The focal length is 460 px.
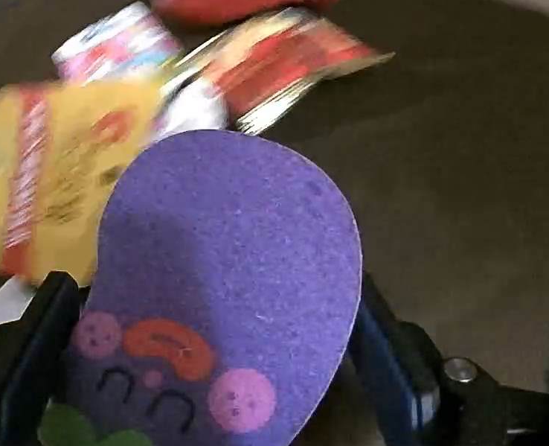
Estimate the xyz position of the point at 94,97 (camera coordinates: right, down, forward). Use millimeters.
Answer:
(-81, -56, 192)

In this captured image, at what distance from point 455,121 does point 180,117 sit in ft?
0.398

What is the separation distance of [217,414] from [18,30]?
32.8 cm

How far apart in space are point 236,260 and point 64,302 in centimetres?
4.2

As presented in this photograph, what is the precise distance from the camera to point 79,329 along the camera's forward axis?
0.098m

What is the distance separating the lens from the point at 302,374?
0.094 meters

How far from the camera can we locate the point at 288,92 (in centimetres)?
19.7

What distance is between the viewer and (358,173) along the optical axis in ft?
0.603

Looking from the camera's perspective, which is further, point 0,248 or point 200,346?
point 0,248

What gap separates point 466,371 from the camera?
0.082 m

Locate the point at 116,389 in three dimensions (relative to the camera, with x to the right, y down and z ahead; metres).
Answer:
(-0.033, 0.037, 0.092)

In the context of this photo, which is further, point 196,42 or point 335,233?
point 196,42

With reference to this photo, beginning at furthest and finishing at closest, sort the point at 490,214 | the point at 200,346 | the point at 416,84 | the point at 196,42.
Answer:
the point at 196,42, the point at 416,84, the point at 490,214, the point at 200,346

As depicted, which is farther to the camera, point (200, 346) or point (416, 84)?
point (416, 84)

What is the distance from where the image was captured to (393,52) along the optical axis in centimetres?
22.0

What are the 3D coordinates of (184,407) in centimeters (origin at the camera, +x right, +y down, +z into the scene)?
(-1.8, 4.0, 9.1)

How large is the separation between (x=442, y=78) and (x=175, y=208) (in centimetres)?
15.9

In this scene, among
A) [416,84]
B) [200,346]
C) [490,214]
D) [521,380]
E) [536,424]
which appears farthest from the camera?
[416,84]

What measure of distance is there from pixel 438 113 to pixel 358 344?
0.435ft

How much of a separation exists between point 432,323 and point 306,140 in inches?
3.71

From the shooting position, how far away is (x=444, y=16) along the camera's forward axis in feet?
0.762

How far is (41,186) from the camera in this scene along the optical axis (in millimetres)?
177

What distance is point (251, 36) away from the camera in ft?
0.718
